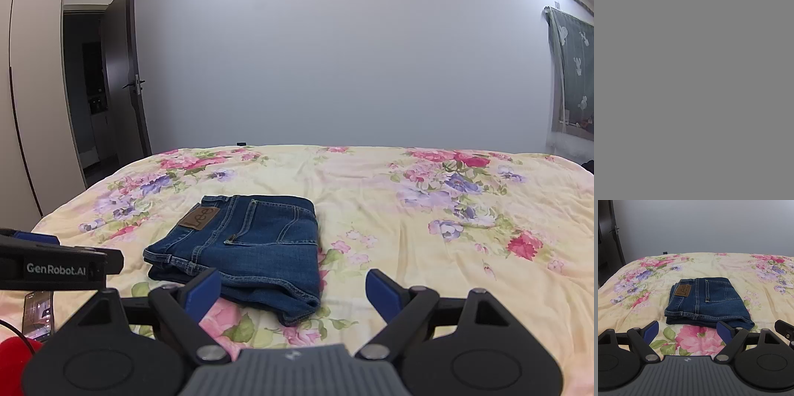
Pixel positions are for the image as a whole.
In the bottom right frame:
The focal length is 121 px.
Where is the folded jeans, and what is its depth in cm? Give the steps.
Position in the image: (707, 302)
Edges: (668, 299), (744, 304)
Size in pixels = √((744 − 668)² + (304 − 299)²) = 76 px
Physical size ≈ 27.3 cm
Depth = focal length × physical size ÷ size in pixels = 121 × 27.3 ÷ 76 = 43.5 cm
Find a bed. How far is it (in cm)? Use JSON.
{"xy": [719, 263], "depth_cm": 73.0}
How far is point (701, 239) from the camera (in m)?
1.914
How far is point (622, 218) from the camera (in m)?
1.905
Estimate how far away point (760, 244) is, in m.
1.670
